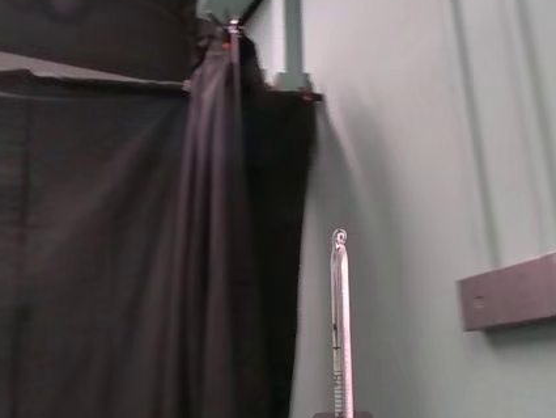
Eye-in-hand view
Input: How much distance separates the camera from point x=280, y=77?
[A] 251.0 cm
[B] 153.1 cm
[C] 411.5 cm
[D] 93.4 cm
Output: [B] 153.1 cm
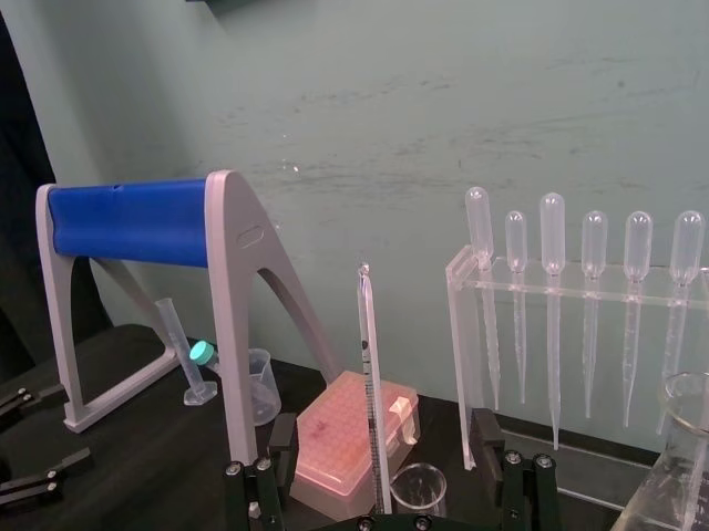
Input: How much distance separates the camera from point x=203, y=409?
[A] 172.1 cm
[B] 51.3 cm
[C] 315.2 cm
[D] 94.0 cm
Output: [B] 51.3 cm
